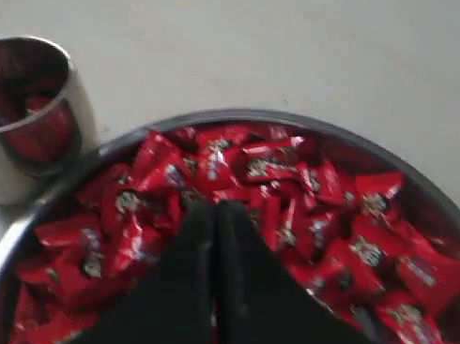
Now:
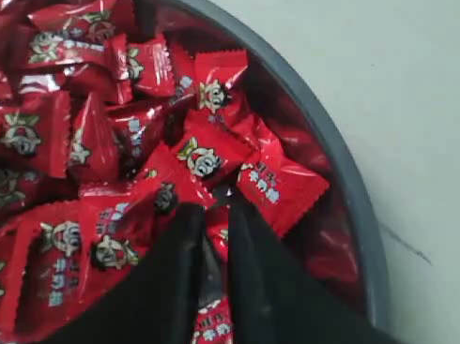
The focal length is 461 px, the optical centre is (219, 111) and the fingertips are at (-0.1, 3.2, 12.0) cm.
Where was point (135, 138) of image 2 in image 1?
[319, 233]
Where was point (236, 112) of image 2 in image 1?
[395, 217]
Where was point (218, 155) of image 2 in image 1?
[381, 249]
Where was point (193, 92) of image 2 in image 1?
[355, 203]
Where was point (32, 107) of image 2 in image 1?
[256, 206]
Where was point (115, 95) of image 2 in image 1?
[303, 201]
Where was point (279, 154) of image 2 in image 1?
[430, 250]
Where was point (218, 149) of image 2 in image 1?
[381, 245]
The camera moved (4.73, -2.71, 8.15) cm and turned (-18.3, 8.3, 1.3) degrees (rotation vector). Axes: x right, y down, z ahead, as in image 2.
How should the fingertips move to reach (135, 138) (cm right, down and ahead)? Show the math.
Same point in image 1: (319, 233)
Lens distortion: small
With the camera's turn undone = (319, 233) rotated by (18.3, -8.3, -1.3) degrees = (249, 80)
Parallax in x = 249 - 135 = 114 px
Pixels from centre = 249 - 219 = 30 px
Depth = (focal length · move right - pixels from centre · move ahead) / parallax = (461 · 4.73 - 30 · 8.15) / 114 = (2180.53 - 244.5) / 114 = 1936.03 / 114 = 17.0 cm
Right of the camera = (x - centre x) · depth / focal length = (135 - 219) · 17.0 / 461 = -3.1 cm
Down from the camera = (y - centre y) · depth / focal length = (138 - 111) · 17.0 / 461 = 1.0 cm
From the fingertips = (right, down, depth) - fingertips = (-3.1, 1.0, 17.0) - (-0.1, 3.2, 12.0) = (-3.0, -2.2, 5.0) cm
If I closed now, would that point be between the fingertips? no
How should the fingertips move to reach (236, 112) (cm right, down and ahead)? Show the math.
Same point in image 1: (395, 217)
Lens distortion: small
With the camera's turn undone = (395, 217) rotated by (18.3, -8.3, -1.3) degrees = (320, 63)
Parallax in x = 320 - 236 = 84 px
Pixels from centre = 320 - 219 = 101 px
Depth = (focal length · move right - pixels from centre · move ahead) / parallax = (461 · 4.73 - 101 · 8.15) / 84 = (2180.53 - 823.15) / 84 = 1357.38 / 84 = 16.2 cm
Right of the camera = (x - centre x) · depth / focal length = (236 - 219) · 16.2 / 461 = 0.6 cm
Down from the camera = (y - centre y) · depth / focal length = (112 - 111) · 16.2 / 461 = 0.0 cm
From the fingertips = (right, down, depth) - fingertips = (0.6, 0.0, 16.2) - (-0.1, 3.2, 12.0) = (0.7, -3.2, 4.2) cm
If I closed now, would that point be between the fingertips? no
